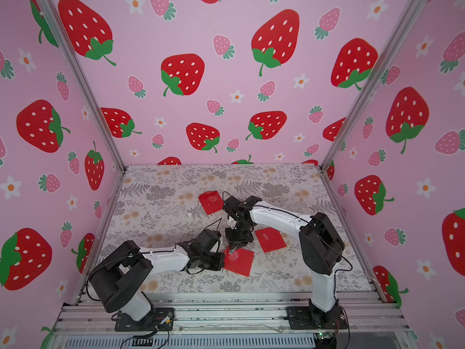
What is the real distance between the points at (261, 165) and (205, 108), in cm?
47.7
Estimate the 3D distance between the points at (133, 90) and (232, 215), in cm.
69.3
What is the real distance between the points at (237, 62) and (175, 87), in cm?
27.6
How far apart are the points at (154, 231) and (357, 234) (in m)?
0.951
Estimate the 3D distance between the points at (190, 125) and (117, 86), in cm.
35.8
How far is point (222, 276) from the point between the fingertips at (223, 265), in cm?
4.3
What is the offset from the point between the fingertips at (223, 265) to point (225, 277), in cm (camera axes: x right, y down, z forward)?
0.8, 4.0, -2.2
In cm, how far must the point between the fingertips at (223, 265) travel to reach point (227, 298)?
12.3
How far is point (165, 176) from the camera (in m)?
1.200
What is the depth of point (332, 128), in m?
1.082
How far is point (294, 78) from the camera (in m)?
0.902
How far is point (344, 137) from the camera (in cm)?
108.0
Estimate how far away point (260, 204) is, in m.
0.664
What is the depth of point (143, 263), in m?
0.465
